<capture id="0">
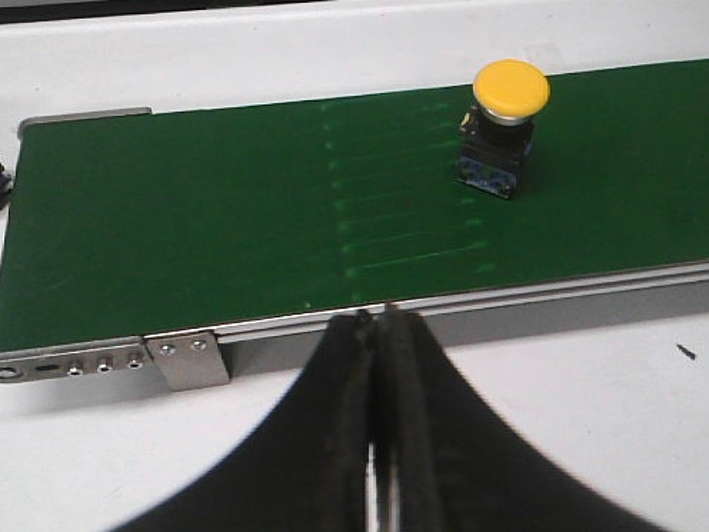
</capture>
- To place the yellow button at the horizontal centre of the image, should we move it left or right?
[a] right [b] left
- b
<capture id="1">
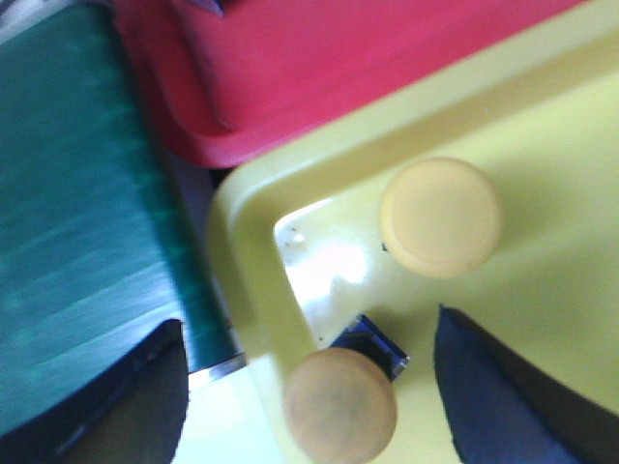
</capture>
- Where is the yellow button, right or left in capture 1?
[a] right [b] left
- a
